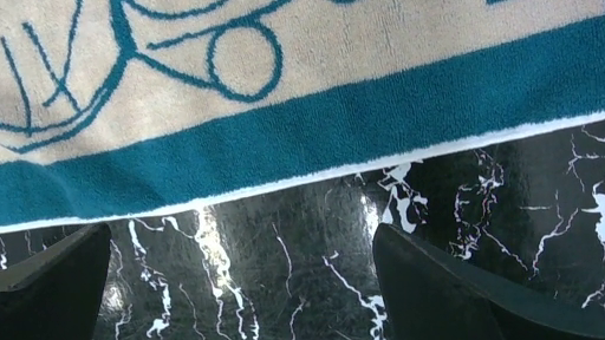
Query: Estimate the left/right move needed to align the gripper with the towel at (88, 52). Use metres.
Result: Roughly 0.096 m to the left.
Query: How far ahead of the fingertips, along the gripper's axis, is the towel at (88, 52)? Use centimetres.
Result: About 16.2 cm, forward only.
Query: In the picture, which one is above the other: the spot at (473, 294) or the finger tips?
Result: In the picture, the finger tips are above the spot at (473, 294).
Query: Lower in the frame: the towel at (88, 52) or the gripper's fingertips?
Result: The gripper's fingertips are lower in the frame.
